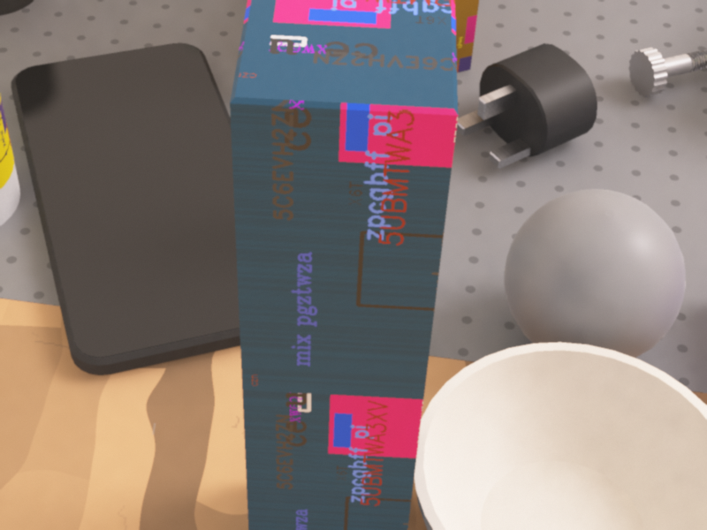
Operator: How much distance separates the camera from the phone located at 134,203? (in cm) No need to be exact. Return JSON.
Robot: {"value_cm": 45}
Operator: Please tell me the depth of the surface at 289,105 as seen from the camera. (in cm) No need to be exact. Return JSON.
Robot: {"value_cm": 22}
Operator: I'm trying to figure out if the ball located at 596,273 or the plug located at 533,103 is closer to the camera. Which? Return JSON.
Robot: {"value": "ball"}
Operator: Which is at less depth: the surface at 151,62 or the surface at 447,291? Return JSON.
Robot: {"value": "surface at 447,291"}
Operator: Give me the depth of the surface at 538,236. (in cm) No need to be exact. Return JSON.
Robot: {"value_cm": 39}
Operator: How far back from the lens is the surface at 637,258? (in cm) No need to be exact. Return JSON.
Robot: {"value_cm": 38}
